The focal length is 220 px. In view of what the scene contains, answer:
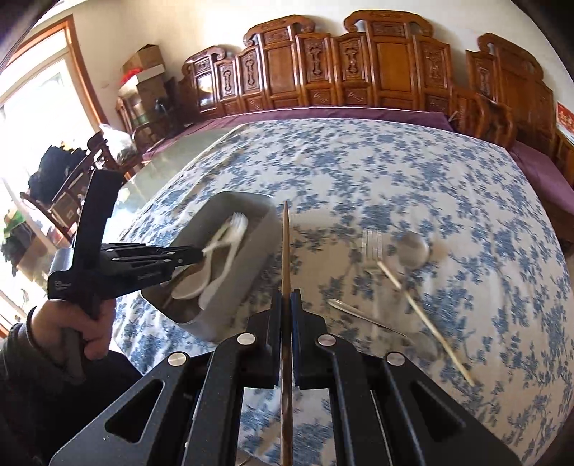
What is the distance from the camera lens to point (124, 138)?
140.0cm

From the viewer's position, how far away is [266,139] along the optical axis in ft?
1.993

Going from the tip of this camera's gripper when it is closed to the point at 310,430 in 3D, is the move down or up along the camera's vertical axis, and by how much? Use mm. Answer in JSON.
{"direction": "down", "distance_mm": 141}

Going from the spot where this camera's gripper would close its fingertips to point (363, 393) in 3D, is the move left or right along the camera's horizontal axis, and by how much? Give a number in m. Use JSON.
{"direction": "right", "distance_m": 0.022}

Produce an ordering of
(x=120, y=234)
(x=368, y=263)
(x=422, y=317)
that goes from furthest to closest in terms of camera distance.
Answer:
1. (x=120, y=234)
2. (x=368, y=263)
3. (x=422, y=317)

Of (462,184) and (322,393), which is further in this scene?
(462,184)

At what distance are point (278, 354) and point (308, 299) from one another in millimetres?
177

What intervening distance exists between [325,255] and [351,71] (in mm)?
1244

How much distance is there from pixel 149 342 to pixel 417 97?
1.450 meters

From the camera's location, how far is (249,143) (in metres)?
0.608

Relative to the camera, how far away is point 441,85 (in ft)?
2.418

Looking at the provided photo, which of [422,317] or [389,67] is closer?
[422,317]

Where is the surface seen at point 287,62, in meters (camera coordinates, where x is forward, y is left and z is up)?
(1.064, -0.014, 1.143)

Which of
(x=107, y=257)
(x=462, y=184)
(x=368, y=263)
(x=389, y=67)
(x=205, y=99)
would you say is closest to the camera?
(x=107, y=257)

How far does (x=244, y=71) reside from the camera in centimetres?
121.5

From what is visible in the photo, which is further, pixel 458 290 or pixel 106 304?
pixel 458 290

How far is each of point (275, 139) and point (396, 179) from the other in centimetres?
37.5

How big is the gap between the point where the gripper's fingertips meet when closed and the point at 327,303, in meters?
0.125

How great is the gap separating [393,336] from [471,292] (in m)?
0.122

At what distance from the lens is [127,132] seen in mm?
1429

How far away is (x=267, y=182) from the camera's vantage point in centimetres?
43.7

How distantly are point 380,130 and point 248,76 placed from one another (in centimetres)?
123.6

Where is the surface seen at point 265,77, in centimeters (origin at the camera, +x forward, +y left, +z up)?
(118.9, 13.8, 111.7)

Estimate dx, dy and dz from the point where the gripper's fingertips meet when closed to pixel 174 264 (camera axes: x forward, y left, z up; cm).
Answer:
(5.7, 10.5, 1.5)

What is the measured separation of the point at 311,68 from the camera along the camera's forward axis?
103.4 centimetres

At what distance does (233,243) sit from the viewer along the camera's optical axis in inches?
12.62

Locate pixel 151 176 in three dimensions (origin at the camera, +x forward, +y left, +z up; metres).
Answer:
(0.666, 0.483, 0.235)
